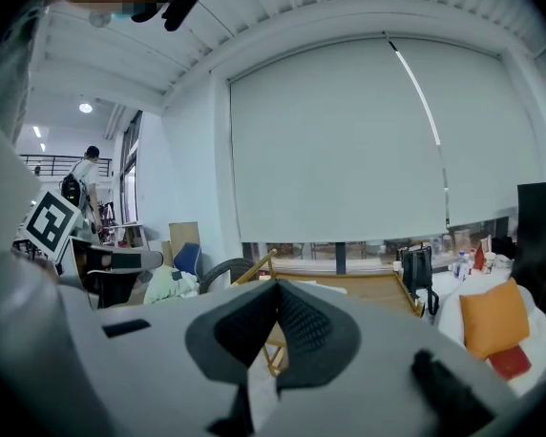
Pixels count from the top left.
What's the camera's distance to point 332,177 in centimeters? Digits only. 98.3
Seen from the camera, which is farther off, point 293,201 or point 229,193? point 229,193
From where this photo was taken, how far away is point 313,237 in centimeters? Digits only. 109.5
